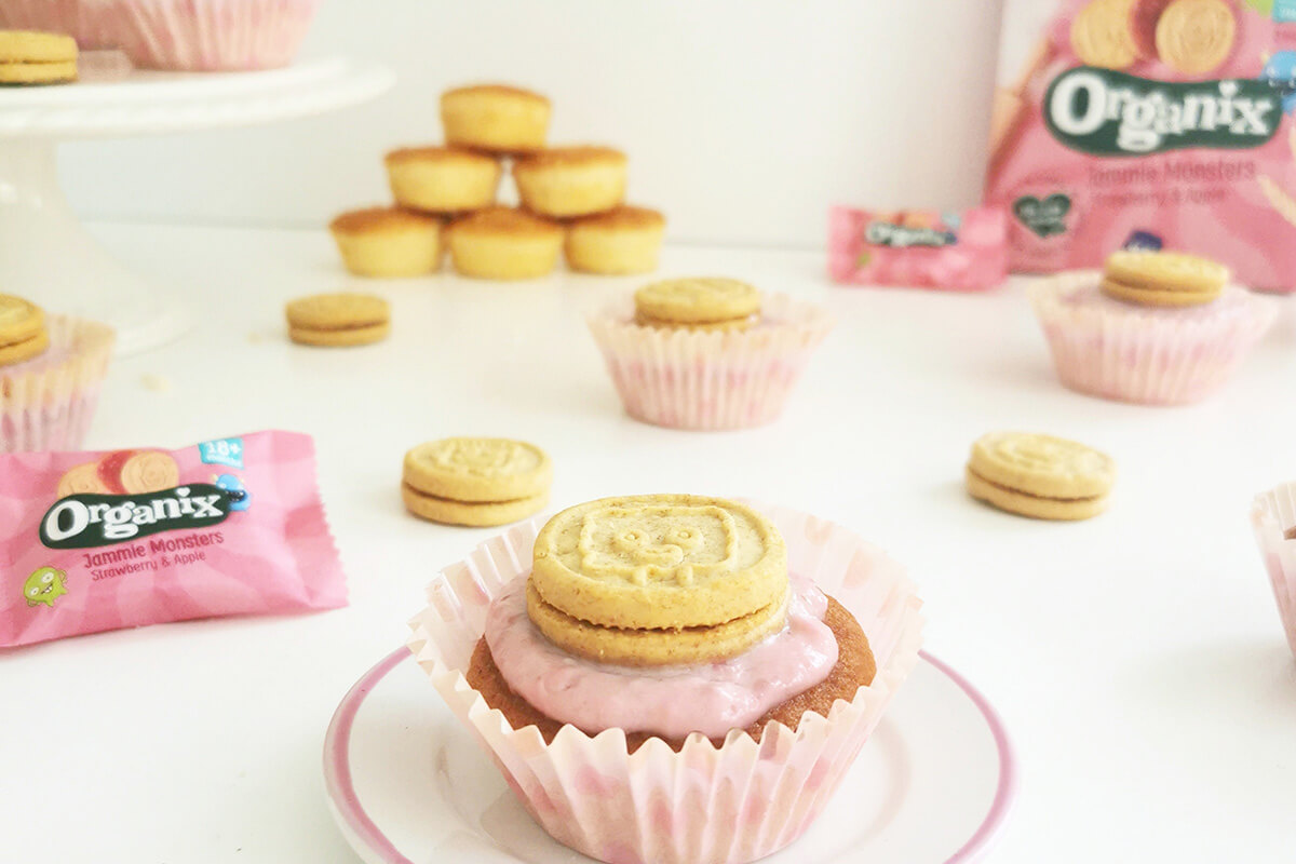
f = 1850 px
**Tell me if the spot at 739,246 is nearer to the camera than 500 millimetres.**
No.

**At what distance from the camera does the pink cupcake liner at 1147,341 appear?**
514 millimetres.

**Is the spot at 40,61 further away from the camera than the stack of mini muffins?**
No.

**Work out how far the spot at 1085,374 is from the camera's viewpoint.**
531 millimetres.

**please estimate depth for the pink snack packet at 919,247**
633 millimetres.

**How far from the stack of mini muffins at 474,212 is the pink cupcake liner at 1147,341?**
250 millimetres.

